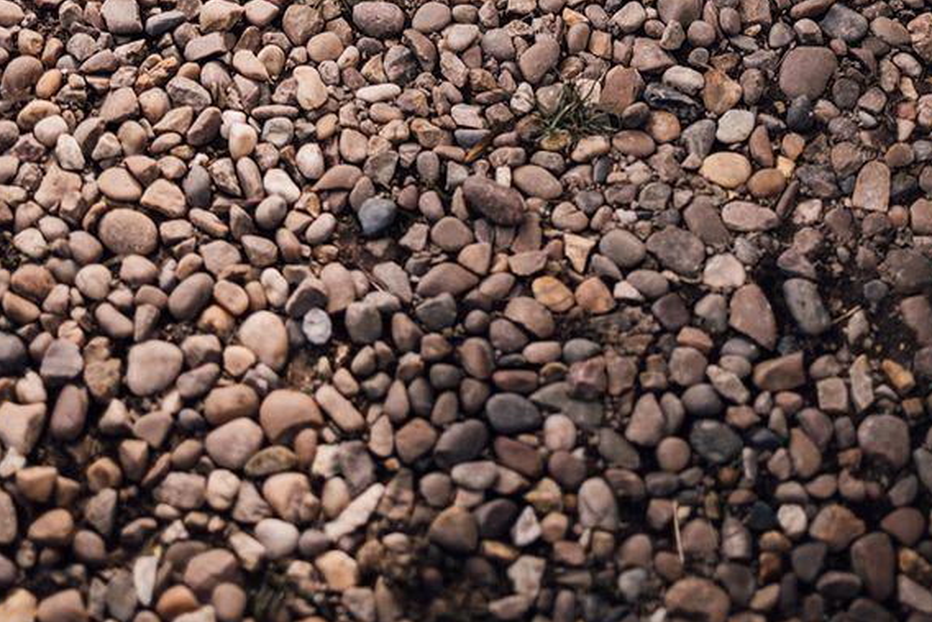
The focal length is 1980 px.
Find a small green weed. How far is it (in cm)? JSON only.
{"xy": [571, 117], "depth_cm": 107.7}
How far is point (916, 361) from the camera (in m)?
1.01
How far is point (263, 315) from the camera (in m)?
1.01
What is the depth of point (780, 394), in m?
0.99
